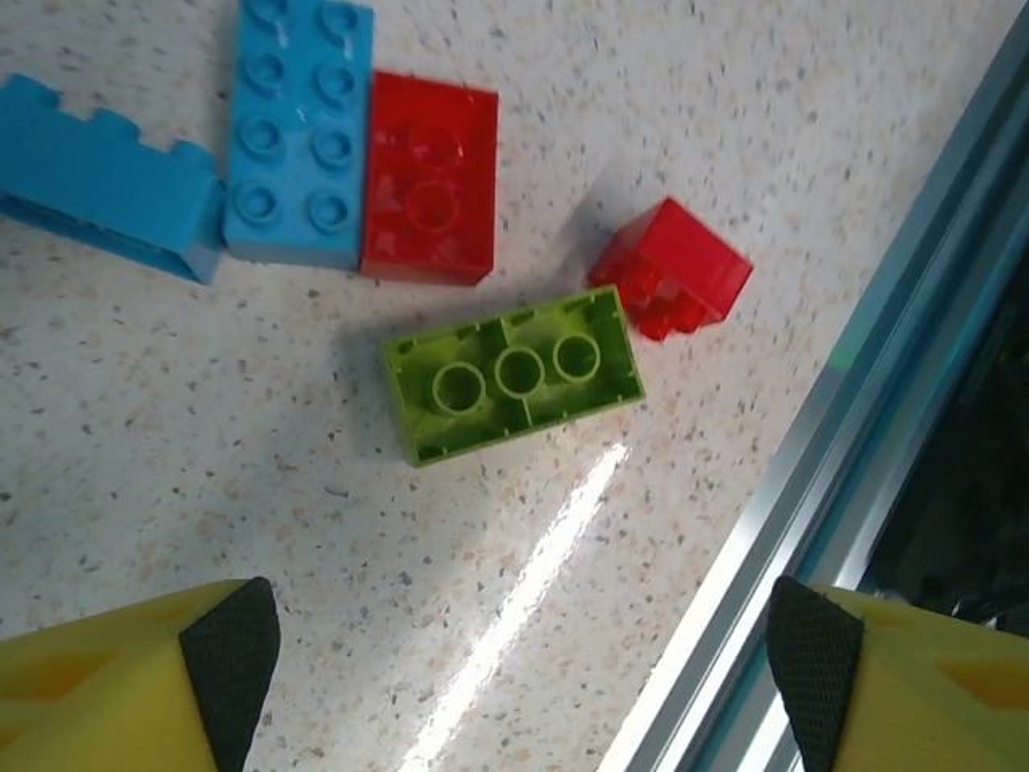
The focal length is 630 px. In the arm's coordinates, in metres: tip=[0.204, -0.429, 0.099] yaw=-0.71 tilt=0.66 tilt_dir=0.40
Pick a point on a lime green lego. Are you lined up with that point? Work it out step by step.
Lime green lego: pixel (476, 385)
Spot straight below the gripper: (425, 543)
Gap right in the image ≈ 0.008 m
Gap up in the image ≈ 0.041 m
Image right, in the arm's axes = (cos(yaw), sin(yaw)) = (cos(-0.71), sin(-0.71)) = (0.758, -0.652)
Image up, in the arm's axes = (-sin(yaw), cos(yaw)) = (0.652, 0.758)
Move = gap right × image right + gap up × image up = 0.008 × (0.758, -0.652) + 0.041 × (0.652, 0.758) = (0.033, 0.026) m
Goal = tip + move = (0.204, -0.429) + (0.033, 0.026) = (0.237, -0.403) m
Distance to move = √(0.033² + 0.026²) = 0.042 m
Lined up (within 0.02 m)? 0.042 ≥ 0.02, so no
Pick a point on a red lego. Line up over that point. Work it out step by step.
Red lego: pixel (430, 201)
Spot straight below the gripper: (425, 543)
Gap right in the image ≈ -0.005 m
Gap up in the image ≈ 0.085 m
Image right, in the arm's axes = (cos(yaw), sin(yaw)) = (cos(-0.71), sin(-0.71)) = (0.758, -0.652)
Image up, in the arm's axes = (-sin(yaw), cos(yaw)) = (0.652, 0.758)
Move = gap right × image right + gap up × image up = -0.005 × (0.758, -0.652) + 0.085 × (0.652, 0.758) = (0.052, 0.068) m
Goal = tip + move = (0.204, -0.429) + (0.052, 0.068) = (0.256, -0.361) m
Distance to move = √(0.052² + 0.068²) = 0.086 m
Lined up before the move (within 0.02 m)? 0.086 ≥ 0.02, so no
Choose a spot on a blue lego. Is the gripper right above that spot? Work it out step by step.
Blue lego: pixel (81, 180)
Spot straight below the gripper: (425, 543)
Gap right in the image ≈ -0.077 m
Gap up in the image ≈ 0.077 m
Image right, in the arm's axes = (cos(yaw), sin(yaw)) = (cos(-0.71), sin(-0.71)) = (0.758, -0.652)
Image up, in the arm's axes = (-sin(yaw), cos(yaw)) = (0.652, 0.758)
Move = gap right × image right + gap up × image up = -0.077 × (0.758, -0.652) + 0.077 × (0.652, 0.758) = (-0.008, 0.109) m
Goal = tip + move = (0.204, -0.429) + (-0.008, 0.109) = (0.196, -0.320) m
Distance to move = √((-0.008)² + 0.109²) = 0.109 m
Lined up (within 0.02 m)? 0.109 ≥ 0.02, so no
